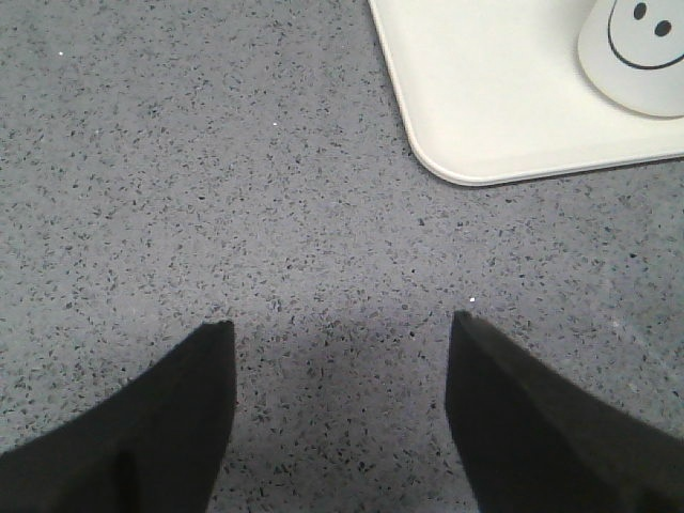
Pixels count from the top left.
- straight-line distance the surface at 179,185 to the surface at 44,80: 0.107 metres.
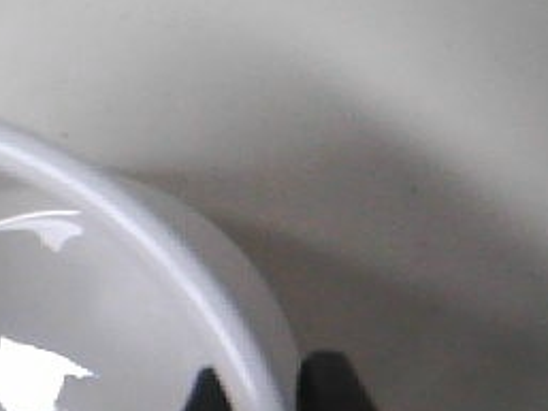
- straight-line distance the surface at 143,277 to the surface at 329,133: 0.045 metres.
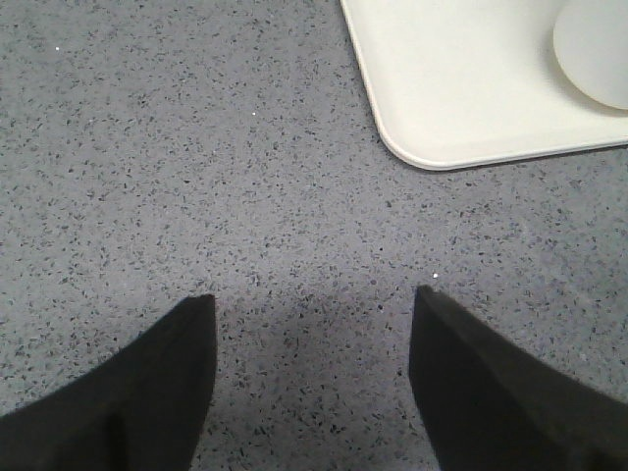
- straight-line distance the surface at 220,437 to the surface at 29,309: 0.113 metres.
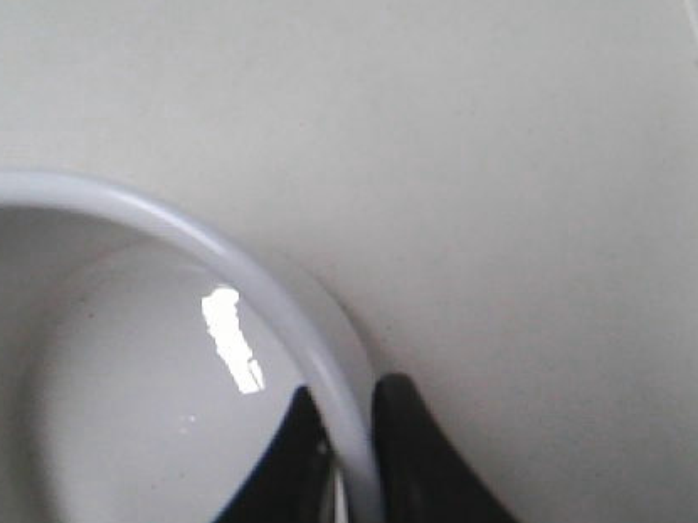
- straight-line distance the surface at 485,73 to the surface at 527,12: 0.020 metres.
